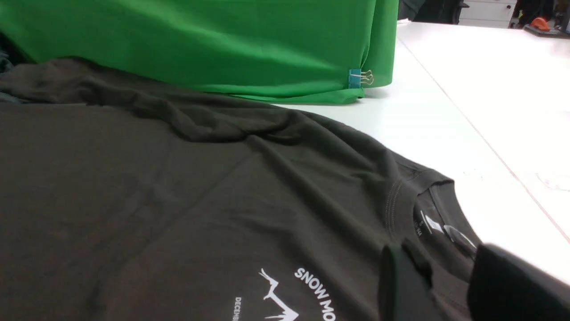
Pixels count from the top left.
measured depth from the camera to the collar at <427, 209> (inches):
15.2
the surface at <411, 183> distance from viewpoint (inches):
16.6
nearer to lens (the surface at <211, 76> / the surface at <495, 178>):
surface at <495, 178>
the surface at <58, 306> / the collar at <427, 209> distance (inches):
12.4
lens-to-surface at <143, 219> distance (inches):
14.5
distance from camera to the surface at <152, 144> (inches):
18.9
